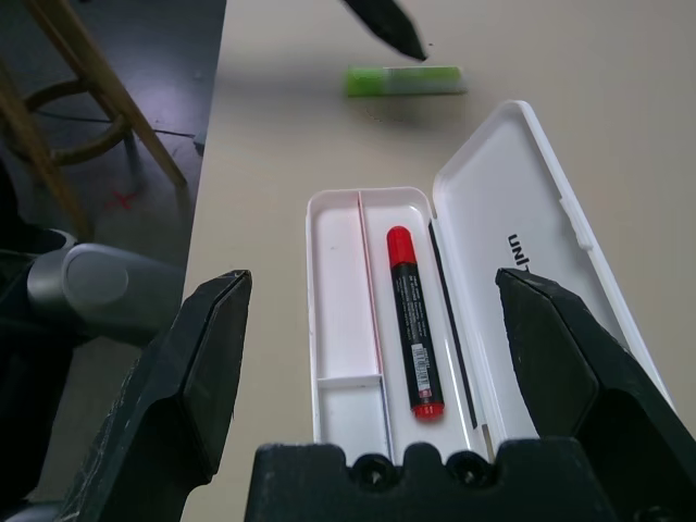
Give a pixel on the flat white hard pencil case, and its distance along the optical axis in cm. 346,278, 27.7 cm
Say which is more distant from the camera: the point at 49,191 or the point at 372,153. point at 49,191
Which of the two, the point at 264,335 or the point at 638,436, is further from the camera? point at 264,335
